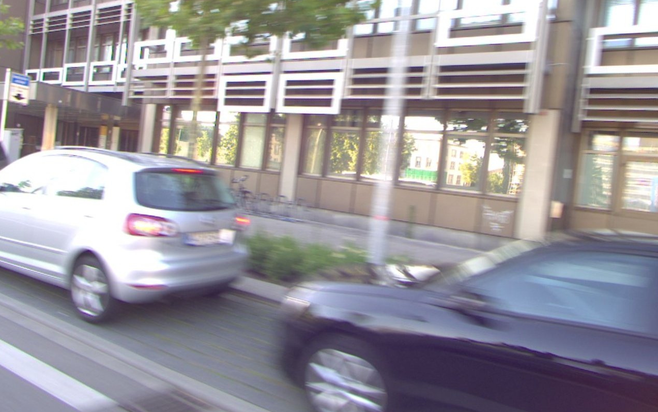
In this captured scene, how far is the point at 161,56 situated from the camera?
20113 mm

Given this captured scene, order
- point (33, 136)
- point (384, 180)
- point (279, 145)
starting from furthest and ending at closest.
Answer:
point (33, 136) → point (279, 145) → point (384, 180)

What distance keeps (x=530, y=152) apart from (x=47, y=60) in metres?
29.4

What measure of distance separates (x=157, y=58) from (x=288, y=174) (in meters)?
8.28

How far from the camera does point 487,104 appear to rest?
12.6m

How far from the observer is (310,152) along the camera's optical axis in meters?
16.2

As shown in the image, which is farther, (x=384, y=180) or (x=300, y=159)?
(x=300, y=159)

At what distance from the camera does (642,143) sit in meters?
12.9

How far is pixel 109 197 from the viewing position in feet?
16.0

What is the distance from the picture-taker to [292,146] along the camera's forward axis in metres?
16.2

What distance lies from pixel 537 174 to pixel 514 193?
0.76m

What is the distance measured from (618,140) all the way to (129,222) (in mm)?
12807

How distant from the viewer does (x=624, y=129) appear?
1303cm

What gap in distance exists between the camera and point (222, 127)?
18409 millimetres

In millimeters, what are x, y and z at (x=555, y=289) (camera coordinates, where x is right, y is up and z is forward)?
(1779, -625, 3984)

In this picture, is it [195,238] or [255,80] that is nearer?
[195,238]

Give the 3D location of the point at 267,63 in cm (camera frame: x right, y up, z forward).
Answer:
(-92, 204, 757)

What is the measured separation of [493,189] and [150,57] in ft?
48.4

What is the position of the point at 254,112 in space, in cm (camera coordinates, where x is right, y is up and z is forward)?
(-231, 277, 1568)

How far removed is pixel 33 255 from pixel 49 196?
0.61 meters

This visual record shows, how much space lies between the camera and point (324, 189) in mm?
15330

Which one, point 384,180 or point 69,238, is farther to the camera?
point 384,180

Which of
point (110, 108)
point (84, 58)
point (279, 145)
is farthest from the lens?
point (84, 58)
